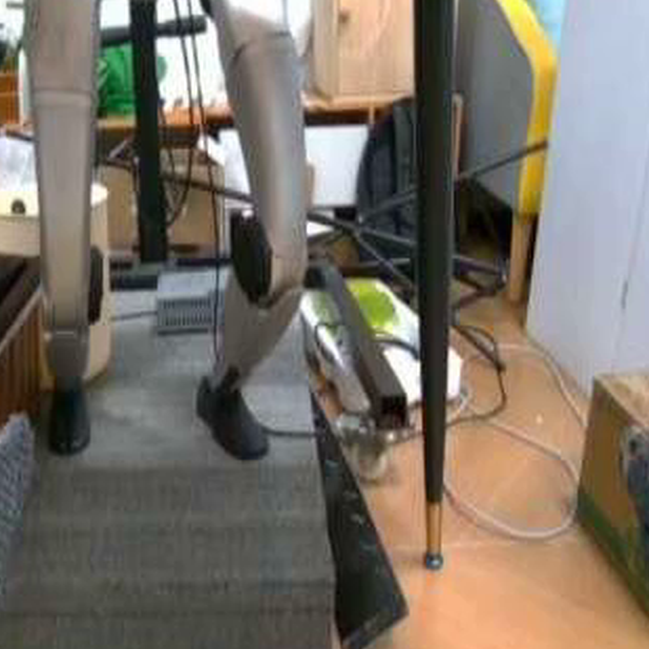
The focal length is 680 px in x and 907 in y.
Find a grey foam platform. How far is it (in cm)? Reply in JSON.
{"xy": [166, 553], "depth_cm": 98.5}
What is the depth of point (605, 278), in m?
1.487
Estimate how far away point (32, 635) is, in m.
0.963
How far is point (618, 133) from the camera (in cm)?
141.3
